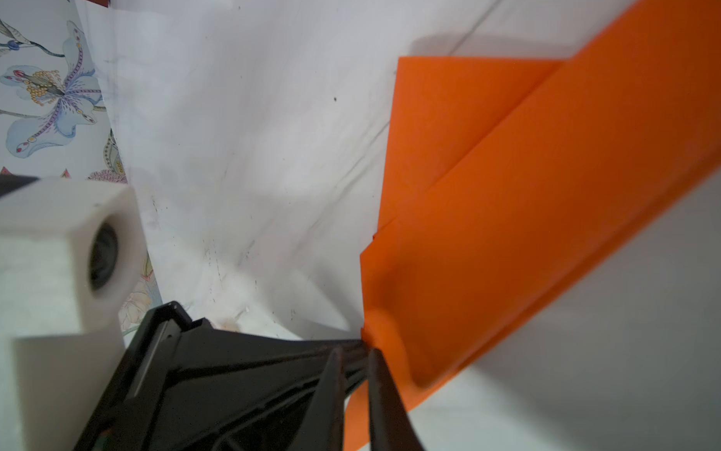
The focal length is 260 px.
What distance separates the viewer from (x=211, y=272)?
0.26 meters

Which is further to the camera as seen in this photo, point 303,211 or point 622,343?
point 303,211

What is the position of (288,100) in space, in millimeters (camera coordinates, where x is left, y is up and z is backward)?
(33, 55, -118)

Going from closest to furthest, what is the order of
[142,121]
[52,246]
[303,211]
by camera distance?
[52,246] < [303,211] < [142,121]

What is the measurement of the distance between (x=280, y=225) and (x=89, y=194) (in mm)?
86

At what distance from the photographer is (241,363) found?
10.5cm

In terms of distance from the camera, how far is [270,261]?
0.17m

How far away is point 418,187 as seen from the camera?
8.5cm

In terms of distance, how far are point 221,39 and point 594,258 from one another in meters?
0.19

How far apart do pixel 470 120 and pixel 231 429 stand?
0.402ft

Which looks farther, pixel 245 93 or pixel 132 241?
pixel 245 93

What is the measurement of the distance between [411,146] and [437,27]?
31 millimetres

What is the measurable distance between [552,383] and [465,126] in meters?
0.07

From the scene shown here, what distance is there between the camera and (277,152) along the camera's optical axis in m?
0.13

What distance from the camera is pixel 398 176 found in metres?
0.09

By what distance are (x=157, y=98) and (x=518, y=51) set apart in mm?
310

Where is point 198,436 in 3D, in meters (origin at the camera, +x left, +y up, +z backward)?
(0.053, -0.065, -0.086)

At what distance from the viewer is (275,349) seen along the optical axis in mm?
112

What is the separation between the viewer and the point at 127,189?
80 mm

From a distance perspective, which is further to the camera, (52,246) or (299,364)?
(299,364)

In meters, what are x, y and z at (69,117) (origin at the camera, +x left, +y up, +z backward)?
(0.536, 0.185, -0.455)

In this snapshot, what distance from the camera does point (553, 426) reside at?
0.267ft

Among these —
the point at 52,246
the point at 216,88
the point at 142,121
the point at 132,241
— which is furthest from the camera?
the point at 142,121
